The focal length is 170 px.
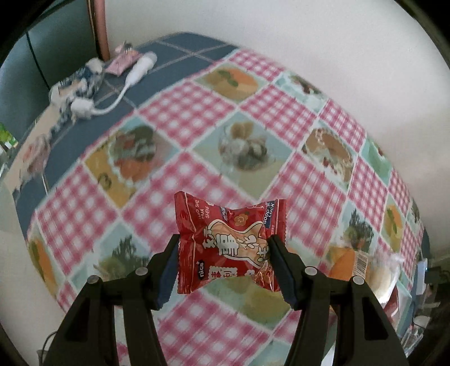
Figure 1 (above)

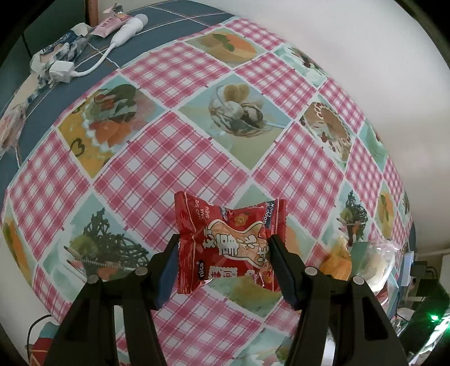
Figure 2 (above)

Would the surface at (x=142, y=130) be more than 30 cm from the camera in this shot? No
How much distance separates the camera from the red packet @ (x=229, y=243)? 9.9 cm
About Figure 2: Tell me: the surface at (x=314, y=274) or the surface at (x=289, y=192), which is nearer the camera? The surface at (x=314, y=274)
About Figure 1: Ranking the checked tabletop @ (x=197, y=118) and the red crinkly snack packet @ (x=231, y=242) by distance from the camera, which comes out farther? The checked tabletop
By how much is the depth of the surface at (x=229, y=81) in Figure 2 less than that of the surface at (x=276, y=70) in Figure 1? 10.0 cm
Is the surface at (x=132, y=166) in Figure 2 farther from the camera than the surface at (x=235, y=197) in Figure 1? No
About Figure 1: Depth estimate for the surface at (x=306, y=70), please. 32.1 cm
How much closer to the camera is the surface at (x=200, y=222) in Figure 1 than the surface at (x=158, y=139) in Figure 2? 6.2 cm
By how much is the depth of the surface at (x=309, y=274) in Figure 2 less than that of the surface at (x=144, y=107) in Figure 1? 18.2 cm
